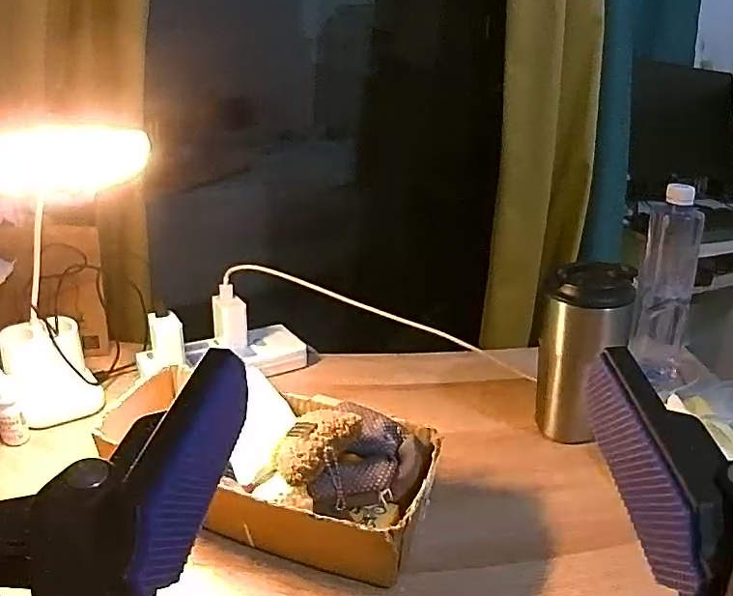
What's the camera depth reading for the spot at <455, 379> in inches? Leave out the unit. 26.5
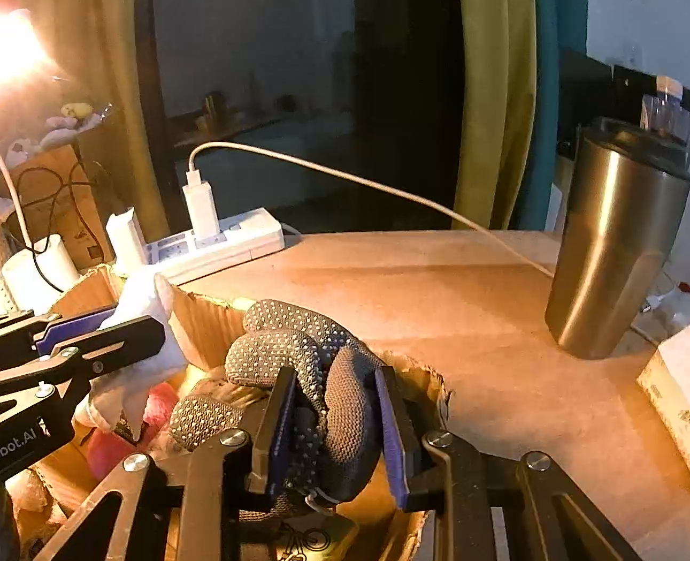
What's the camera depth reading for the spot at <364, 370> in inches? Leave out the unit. 4.6
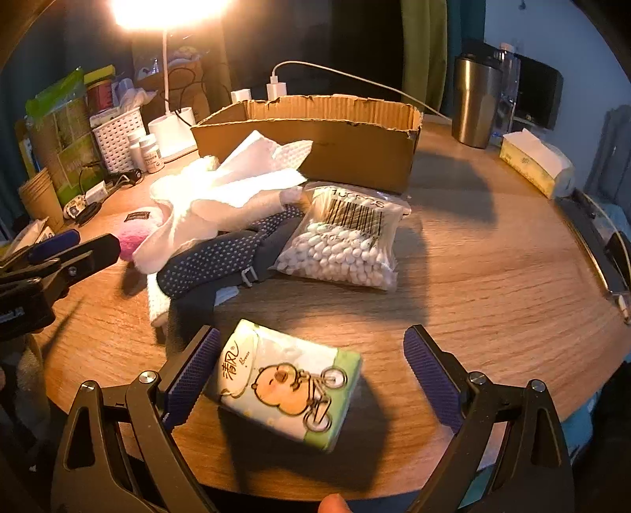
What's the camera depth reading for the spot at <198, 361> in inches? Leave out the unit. 3.4
